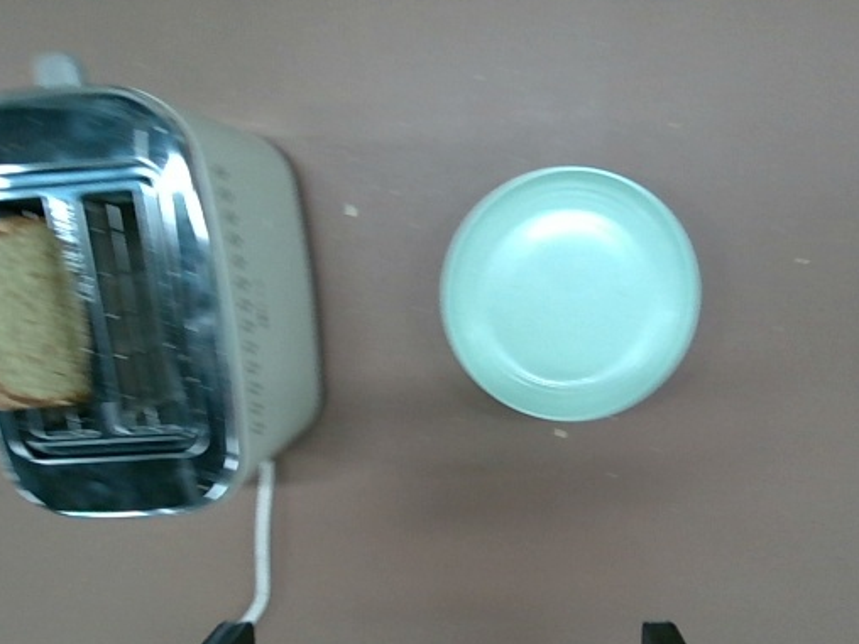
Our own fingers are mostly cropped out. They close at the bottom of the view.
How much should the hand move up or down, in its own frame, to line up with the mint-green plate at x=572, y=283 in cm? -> 11.4 cm up.
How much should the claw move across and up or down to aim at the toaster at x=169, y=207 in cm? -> 16.8 cm left, then 14.4 cm up.
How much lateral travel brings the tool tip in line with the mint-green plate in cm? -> 7.4 cm right.
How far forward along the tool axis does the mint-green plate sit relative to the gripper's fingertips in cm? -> Approx. 37.9 cm.
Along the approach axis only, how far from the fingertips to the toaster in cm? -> Approx. 20.8 cm.
